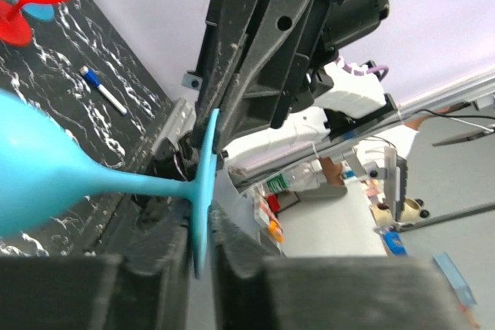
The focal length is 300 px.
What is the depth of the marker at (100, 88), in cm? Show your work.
Real size ≈ 11.2 cm
Edge pixels: (81, 67), (124, 115)
Size in pixels = √((124 − 81)² + (115 − 67)²) = 64 px
Distance from the camera = focal length × real size / size in pixels = 300 × 11.2 / 64 = 52.5 cm
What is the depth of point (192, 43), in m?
0.720
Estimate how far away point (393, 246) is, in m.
2.449
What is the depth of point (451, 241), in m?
2.349
